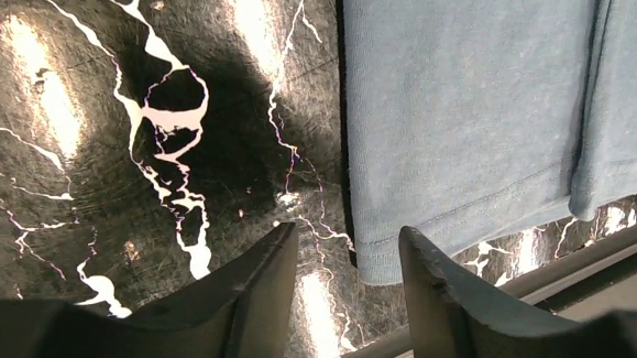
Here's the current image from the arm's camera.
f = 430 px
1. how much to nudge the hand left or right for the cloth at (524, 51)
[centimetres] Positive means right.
+7.3
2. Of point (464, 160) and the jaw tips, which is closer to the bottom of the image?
the jaw tips
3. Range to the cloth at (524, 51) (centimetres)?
18.0
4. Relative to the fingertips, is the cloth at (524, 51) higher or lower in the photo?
higher
